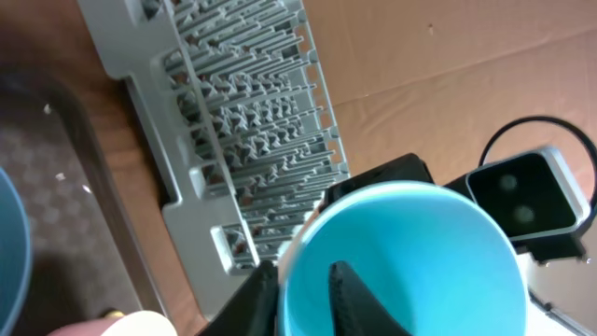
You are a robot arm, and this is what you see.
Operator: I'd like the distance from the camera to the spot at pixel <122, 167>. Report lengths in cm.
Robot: 32.0 cm
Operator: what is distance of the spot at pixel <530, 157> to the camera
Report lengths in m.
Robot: 0.151 m
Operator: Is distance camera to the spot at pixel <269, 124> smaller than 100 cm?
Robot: Yes
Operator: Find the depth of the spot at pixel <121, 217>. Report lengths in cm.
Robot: 30.0 cm
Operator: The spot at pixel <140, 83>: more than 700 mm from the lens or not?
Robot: No
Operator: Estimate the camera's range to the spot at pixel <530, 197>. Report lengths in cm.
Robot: 15.3 cm
